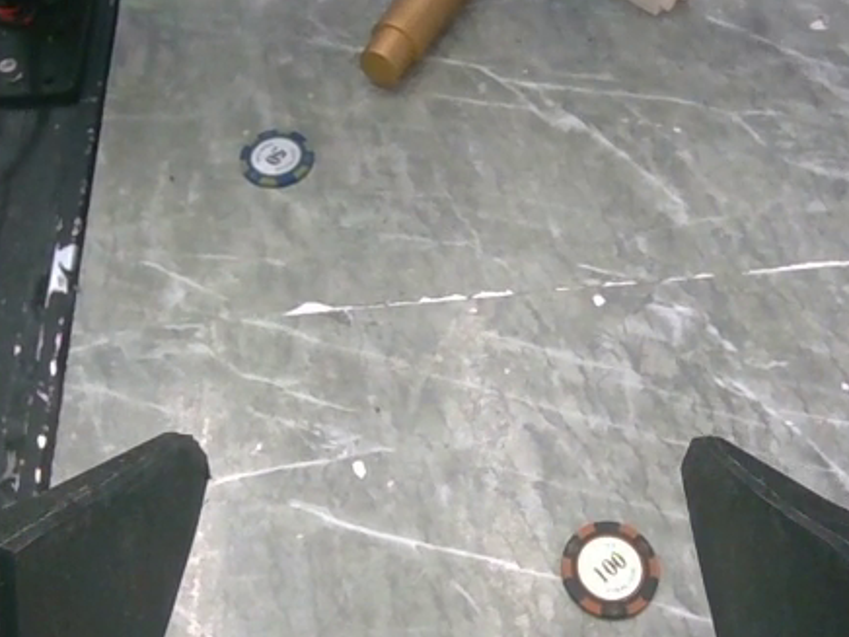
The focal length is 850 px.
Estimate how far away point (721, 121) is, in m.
0.480
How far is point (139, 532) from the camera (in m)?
0.123
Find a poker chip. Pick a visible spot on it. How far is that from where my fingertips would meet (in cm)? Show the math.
Where the fingertips would meet: pixel (436, 459), depth: about 14.9 cm
Poker chip: pixel (610, 562), depth: about 34.8 cm
Ahead = object depth - fingertip depth = 34.8 - 14.9 = 19.9 cm
Right of the fingertips: about 6.4 cm
Down from the fingertips: about 6.8 cm
Distance = sqrt(ahead^2 + right^2 + down^2) = sqrt(19.9^2 + 6.4^2 + 6.8^2) = 22.0 cm
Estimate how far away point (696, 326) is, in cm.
40.9
